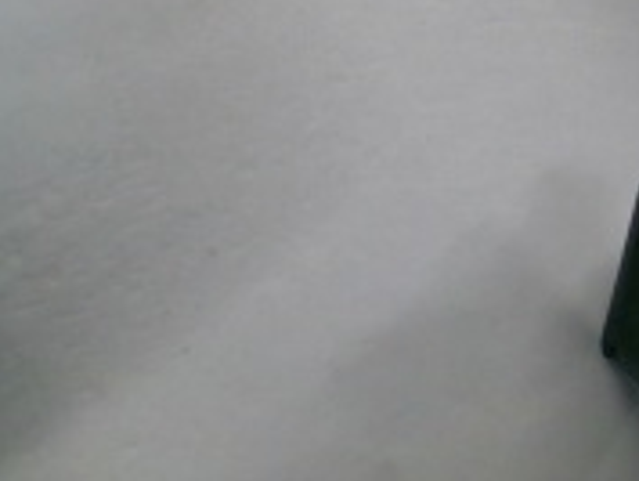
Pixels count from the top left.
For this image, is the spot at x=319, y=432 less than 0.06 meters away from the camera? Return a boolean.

False

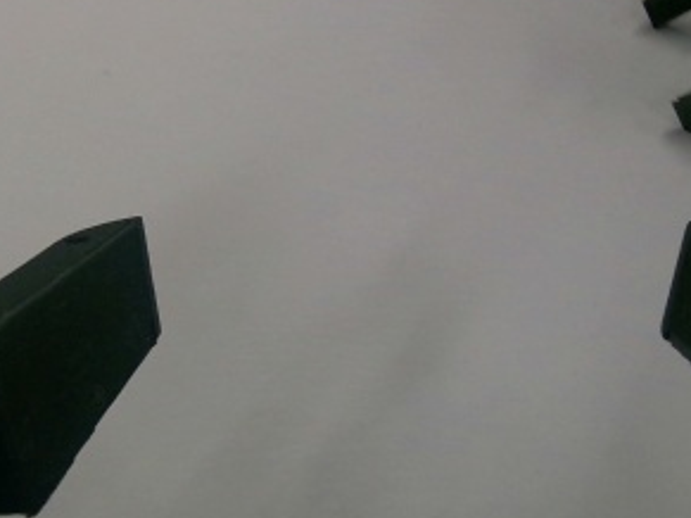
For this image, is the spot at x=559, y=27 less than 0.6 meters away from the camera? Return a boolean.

True

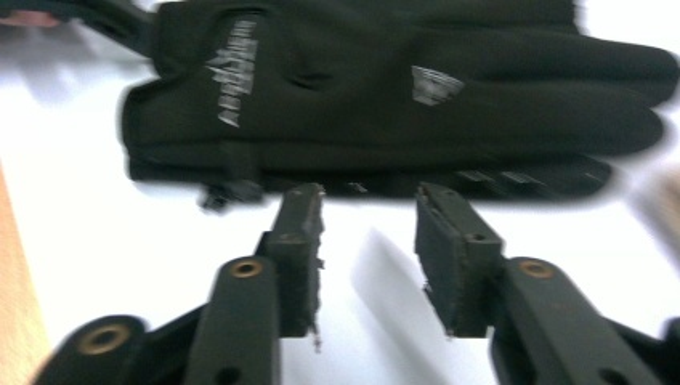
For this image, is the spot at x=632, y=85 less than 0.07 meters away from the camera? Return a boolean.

False

